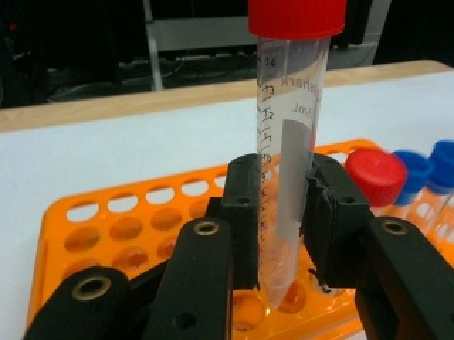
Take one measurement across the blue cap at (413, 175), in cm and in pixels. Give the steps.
Physical span: about 1.7 cm
Opposite edges: (413, 151), (414, 194)
Span in pixels = sqrt((414 - 413)^2 + (194 - 151)^2) = 43 px
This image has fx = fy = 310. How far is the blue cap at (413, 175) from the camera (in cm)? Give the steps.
Distance from the camera = focal length * physical span / span in pixels = 310 * 1.7 / 43 = 12.3 cm
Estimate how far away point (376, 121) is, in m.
0.387
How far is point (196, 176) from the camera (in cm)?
21.1
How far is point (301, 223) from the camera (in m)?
0.091
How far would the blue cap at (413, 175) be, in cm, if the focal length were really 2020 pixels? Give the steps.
Distance from the camera = focal length * physical span / span in pixels = 2020 * 1.7 / 43 = 79.9 cm
